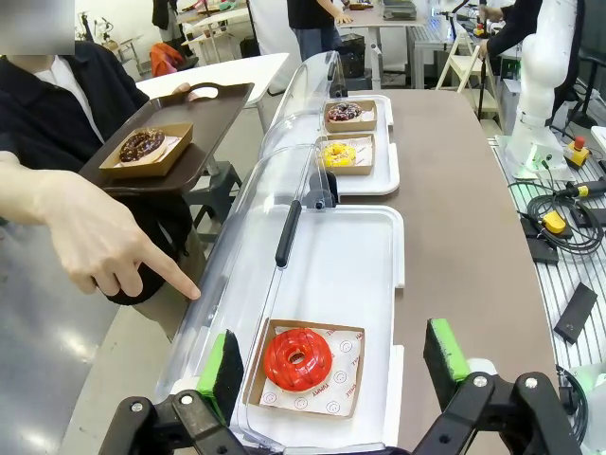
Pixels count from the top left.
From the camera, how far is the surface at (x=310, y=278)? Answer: Approximately 56.8cm.
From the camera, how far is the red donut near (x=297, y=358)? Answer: Approximately 46.0cm.
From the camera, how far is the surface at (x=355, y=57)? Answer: Approximately 242.9cm.
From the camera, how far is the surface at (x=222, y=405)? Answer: Approximately 10.1cm.
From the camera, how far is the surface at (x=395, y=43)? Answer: Approximately 297.8cm.
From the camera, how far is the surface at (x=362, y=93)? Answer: Approximately 105.3cm.
